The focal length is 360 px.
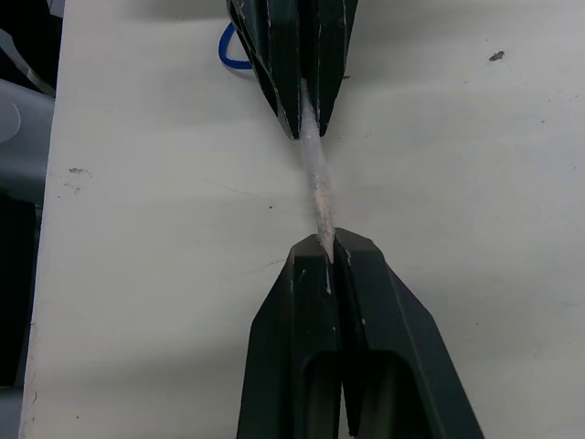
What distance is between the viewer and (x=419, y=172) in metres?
0.114

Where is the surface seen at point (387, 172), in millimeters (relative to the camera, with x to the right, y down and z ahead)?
(30, -14, 113)

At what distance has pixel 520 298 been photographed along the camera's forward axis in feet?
0.331

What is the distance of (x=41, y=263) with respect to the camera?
10.6 centimetres

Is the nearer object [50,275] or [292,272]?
[292,272]

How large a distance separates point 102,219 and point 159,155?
0.088 ft

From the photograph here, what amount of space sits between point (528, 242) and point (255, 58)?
0.096 m

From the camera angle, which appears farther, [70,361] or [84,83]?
[84,83]

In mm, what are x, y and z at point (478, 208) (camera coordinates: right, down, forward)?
(58, -3, 110)

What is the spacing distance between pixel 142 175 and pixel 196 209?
0.90 inches

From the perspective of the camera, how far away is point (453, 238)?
106 mm

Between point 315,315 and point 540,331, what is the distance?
76mm

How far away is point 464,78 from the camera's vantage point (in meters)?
0.127

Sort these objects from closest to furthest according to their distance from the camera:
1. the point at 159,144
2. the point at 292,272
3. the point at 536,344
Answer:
1. the point at 292,272
2. the point at 536,344
3. the point at 159,144

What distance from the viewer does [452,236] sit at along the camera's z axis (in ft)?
0.349

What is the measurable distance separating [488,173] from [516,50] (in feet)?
0.186

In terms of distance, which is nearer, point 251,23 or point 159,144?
point 251,23

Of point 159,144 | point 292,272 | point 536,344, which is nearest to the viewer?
point 292,272

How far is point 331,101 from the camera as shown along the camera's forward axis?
103 mm

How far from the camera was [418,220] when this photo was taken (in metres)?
0.108

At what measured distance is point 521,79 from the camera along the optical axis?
12.8cm

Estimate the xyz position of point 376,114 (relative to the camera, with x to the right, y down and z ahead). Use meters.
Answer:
(0.028, -0.034, 0.119)

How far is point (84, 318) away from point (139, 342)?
0.018 m
